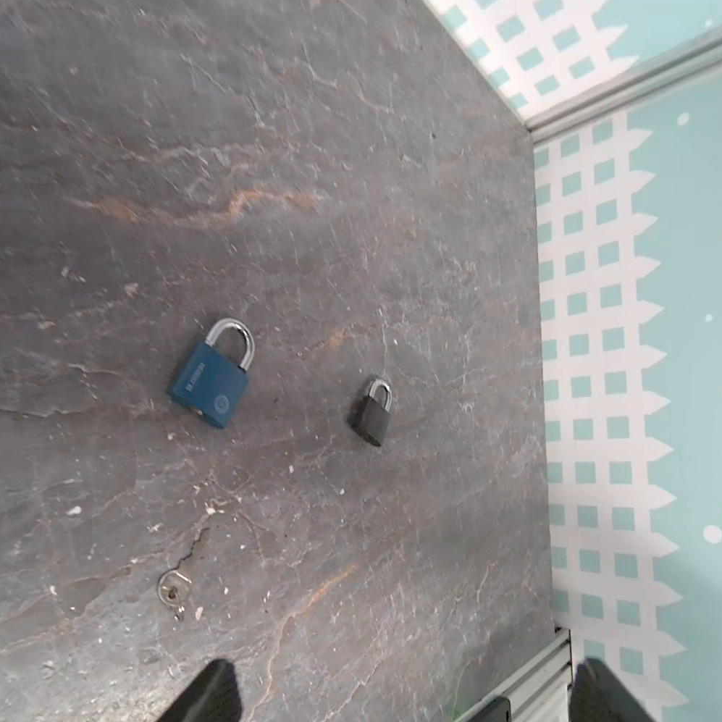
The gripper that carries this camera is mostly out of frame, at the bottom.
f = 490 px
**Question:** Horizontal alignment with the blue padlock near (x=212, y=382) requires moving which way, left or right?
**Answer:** My answer: left.

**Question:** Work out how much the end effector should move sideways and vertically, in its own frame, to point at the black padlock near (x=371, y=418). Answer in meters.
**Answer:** Shift 0.020 meters left and 0.096 meters down.

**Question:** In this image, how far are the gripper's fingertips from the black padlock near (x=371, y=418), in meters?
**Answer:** 0.310 meters, roughly.

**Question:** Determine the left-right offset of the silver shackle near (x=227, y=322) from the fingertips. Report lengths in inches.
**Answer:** 4.2 inches left, more or less.

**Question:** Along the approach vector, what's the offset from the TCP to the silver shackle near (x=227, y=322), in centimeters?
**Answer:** 23.4 centimeters or so.

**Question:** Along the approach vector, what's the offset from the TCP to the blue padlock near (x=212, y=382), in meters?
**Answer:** Roughly 0.203 meters ahead of the tips.

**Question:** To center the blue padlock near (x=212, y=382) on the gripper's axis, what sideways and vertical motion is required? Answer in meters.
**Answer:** Move the gripper 0.109 meters left and 0.026 meters down.

